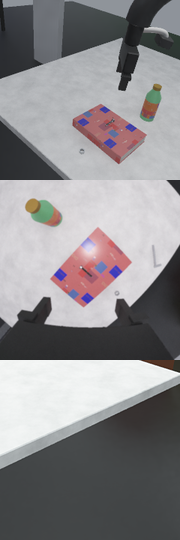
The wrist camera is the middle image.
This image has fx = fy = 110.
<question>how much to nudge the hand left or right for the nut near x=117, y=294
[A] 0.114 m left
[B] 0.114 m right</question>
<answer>[B] 0.114 m right</answer>
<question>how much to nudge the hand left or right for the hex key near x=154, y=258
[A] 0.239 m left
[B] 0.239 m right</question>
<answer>[B] 0.239 m right</answer>
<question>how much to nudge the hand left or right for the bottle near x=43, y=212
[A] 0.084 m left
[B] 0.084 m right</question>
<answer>[A] 0.084 m left</answer>
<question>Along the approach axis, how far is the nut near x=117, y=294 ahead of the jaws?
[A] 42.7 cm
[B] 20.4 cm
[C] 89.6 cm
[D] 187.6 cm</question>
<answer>[B] 20.4 cm</answer>
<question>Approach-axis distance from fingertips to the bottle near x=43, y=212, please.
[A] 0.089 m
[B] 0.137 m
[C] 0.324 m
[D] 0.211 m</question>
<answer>[A] 0.089 m</answer>
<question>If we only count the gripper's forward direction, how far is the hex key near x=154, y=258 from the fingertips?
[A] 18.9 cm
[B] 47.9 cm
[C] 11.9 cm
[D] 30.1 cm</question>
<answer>[A] 18.9 cm</answer>
